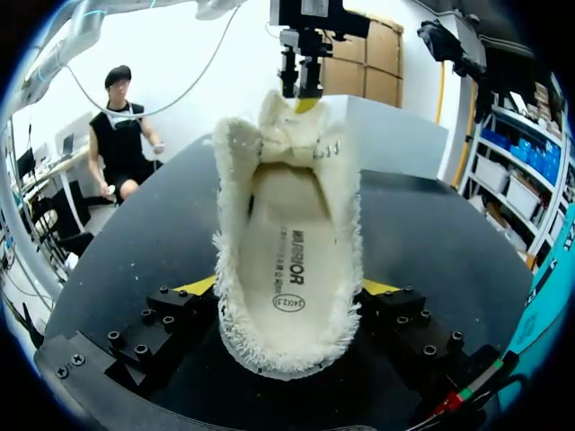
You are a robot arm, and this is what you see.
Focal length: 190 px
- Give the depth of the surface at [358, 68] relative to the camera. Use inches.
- 42.6 inches.
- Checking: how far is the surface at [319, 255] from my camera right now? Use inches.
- 4.9 inches.
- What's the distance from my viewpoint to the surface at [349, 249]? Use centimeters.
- 8.8 centimeters.
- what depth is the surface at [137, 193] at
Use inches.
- 9.0 inches.
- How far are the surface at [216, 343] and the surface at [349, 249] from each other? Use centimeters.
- 9.3 centimeters.
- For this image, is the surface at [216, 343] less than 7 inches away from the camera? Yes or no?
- Yes.
